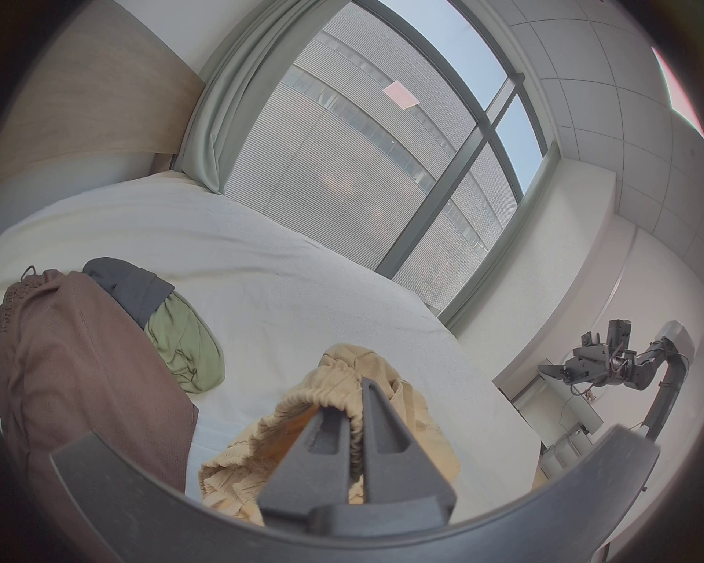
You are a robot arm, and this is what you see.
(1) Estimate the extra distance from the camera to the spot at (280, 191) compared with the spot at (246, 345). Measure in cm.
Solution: Approximately 74.7 cm.
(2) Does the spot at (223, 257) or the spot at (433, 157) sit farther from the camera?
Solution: The spot at (433, 157).
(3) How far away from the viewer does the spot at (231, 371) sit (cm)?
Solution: Approximately 23.7 cm.
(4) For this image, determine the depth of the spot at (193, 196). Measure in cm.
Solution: Approximately 59.8 cm.
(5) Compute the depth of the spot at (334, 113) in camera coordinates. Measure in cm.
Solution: Approximately 89.1 cm.
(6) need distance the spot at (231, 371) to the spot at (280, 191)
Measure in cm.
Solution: Approximately 107.7 cm.
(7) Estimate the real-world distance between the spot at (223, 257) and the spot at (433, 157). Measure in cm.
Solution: Approximately 154.2 cm.
